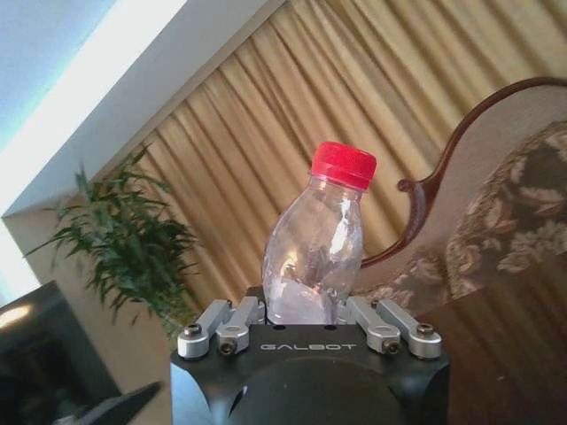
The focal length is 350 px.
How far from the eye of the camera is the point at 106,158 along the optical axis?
2700 millimetres

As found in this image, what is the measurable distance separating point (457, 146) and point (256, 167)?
1378mm

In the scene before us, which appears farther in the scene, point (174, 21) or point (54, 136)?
point (54, 136)

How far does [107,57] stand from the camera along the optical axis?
183.1 cm

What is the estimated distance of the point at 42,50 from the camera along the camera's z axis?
1.72m

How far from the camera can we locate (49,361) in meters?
2.08

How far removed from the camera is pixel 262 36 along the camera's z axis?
7.782 ft

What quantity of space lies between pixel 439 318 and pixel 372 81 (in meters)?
1.91

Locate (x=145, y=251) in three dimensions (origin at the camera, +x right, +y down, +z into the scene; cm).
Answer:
(-81.8, 22.3, 210.6)

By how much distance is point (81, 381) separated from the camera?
2.12 m

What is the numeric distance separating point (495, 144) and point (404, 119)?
72.2cm

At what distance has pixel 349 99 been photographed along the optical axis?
2.23m

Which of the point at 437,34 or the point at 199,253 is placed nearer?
the point at 437,34

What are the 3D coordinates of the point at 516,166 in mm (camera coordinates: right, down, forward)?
(888, -183, 1295)

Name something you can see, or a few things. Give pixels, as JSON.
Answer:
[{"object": "bottle", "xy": [318, 243]}]

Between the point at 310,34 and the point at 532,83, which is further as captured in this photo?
the point at 310,34

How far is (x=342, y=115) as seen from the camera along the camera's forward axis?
2.27m

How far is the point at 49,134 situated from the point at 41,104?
0.18 m
